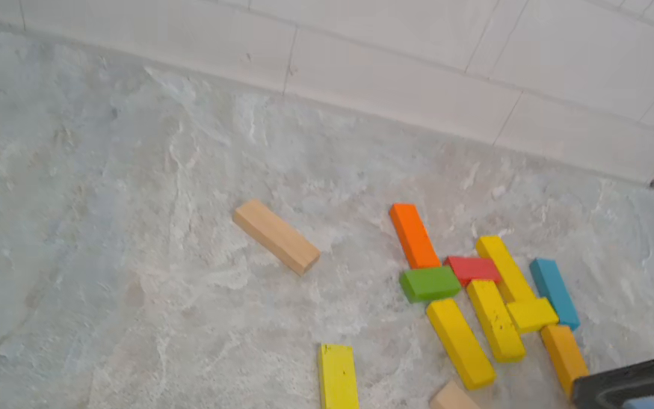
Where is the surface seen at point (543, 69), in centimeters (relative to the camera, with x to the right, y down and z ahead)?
(28.8, -16.0, 69.7)

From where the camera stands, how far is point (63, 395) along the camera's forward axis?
338 millimetres

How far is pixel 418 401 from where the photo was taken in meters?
0.41

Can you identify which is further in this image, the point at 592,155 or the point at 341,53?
the point at 592,155

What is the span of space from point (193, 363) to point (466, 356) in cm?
24.0

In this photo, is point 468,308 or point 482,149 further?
point 482,149

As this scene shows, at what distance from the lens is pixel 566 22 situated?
2.174 feet

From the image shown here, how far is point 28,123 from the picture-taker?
508mm

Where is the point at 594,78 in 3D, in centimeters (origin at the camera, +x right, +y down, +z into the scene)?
(36.4, -15.3, 70.8)

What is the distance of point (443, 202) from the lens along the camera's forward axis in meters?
0.60

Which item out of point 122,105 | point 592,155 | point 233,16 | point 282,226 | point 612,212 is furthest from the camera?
point 592,155

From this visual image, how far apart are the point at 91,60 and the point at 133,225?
229 mm

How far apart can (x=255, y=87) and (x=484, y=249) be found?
0.35 meters

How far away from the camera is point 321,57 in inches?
26.48

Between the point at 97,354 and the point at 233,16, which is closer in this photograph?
the point at 97,354

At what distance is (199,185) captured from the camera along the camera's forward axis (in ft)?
1.67

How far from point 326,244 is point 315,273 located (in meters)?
0.04

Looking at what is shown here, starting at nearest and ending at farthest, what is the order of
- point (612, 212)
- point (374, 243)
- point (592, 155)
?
point (374, 243) < point (612, 212) < point (592, 155)

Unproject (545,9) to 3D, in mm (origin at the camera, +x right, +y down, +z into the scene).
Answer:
(266, -212, 651)

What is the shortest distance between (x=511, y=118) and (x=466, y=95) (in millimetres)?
82

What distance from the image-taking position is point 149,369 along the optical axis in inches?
14.42

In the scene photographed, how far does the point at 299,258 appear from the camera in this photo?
468mm

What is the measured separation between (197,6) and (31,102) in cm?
20.8
